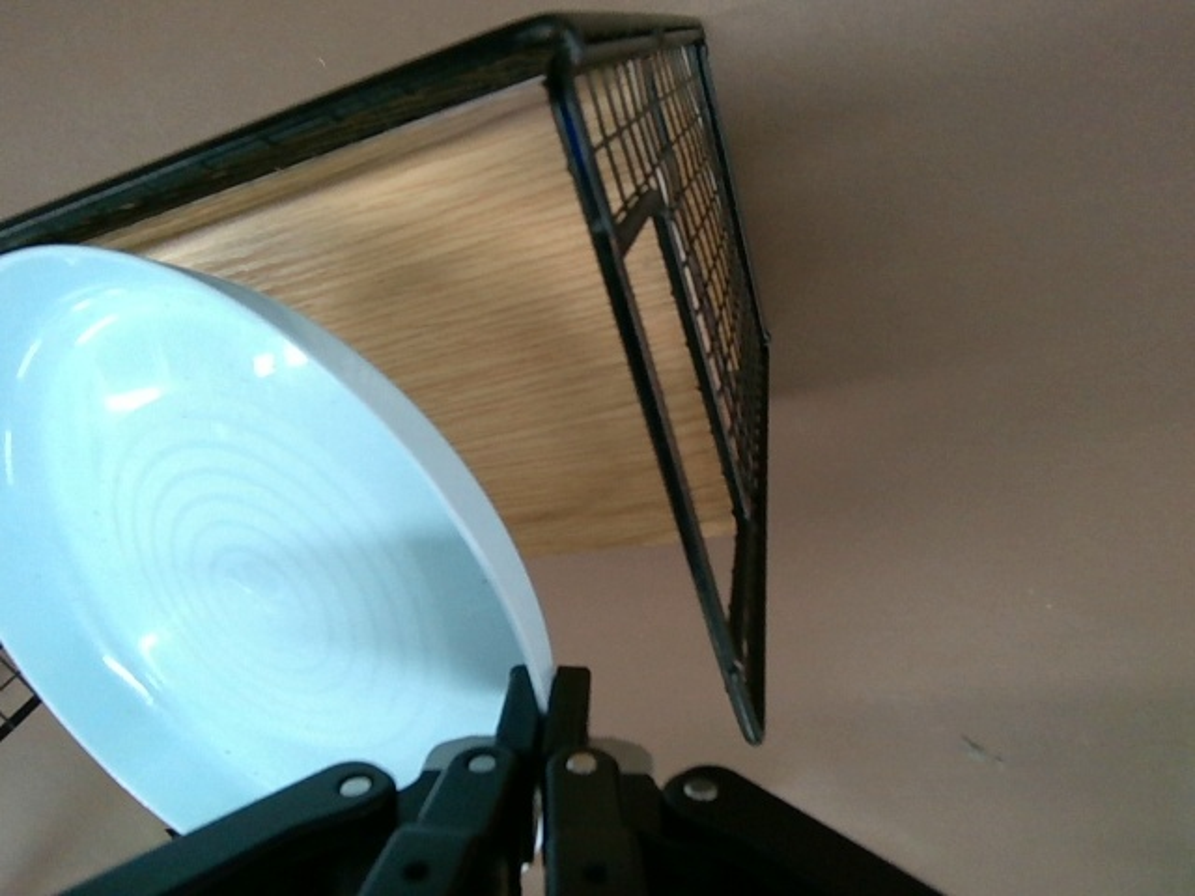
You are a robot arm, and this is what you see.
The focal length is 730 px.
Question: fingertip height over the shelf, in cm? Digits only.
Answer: 8.9

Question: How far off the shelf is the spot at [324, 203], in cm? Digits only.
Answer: 0.0

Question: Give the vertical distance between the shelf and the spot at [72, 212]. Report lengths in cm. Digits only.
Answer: 6.2

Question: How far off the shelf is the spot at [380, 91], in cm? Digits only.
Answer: 7.5

